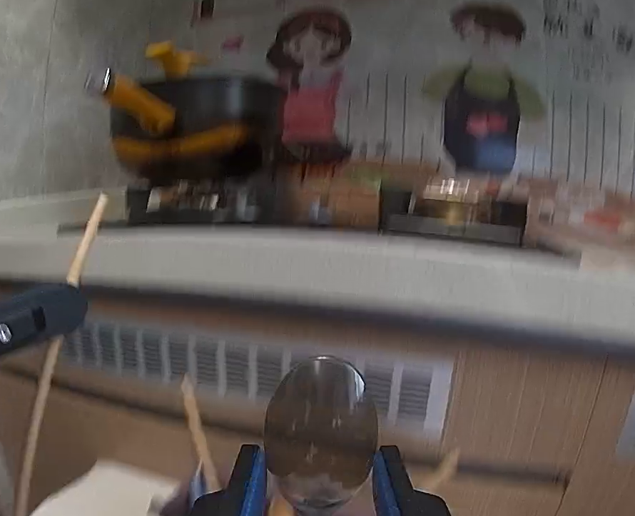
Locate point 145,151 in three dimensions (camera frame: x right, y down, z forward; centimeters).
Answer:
(-24.6, -16.2, 59.3)

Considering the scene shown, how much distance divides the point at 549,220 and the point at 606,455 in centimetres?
57.6

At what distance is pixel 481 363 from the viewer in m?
0.360

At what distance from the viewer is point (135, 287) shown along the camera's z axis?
423 mm

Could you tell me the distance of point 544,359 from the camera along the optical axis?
13.47 inches

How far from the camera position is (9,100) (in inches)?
25.31

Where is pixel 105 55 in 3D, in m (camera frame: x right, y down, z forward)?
(-0.478, -0.492, 0.861)

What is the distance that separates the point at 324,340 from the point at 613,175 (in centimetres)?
73.7

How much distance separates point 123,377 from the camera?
1.574 ft

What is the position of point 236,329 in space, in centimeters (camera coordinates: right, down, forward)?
(-8.0, 6.9, 42.3)

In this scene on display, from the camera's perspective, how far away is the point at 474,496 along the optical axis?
15.00 inches

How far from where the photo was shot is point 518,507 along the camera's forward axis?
0.369m

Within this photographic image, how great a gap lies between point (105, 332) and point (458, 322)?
39.3 centimetres

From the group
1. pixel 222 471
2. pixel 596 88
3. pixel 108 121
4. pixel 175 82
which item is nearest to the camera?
pixel 222 471

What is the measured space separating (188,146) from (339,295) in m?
0.355

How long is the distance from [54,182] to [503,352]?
86.4cm

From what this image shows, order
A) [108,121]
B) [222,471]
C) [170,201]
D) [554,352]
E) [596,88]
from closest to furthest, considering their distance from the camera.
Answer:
[554,352]
[222,471]
[170,201]
[596,88]
[108,121]

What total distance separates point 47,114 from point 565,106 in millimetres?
1025

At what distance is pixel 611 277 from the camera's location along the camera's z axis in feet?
0.989

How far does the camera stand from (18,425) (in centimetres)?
57.9

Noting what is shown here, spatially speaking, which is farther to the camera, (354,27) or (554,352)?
(354,27)

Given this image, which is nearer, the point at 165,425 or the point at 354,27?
the point at 165,425

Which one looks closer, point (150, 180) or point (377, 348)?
point (377, 348)
